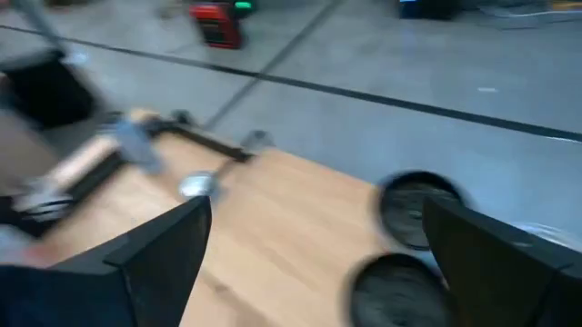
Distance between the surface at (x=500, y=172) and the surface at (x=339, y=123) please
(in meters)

0.888

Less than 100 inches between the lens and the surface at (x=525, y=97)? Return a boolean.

true

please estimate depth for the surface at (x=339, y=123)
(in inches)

73.4

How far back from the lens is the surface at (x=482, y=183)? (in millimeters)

1388

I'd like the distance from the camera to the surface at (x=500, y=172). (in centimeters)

140.8

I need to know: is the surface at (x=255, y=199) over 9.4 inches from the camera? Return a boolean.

true

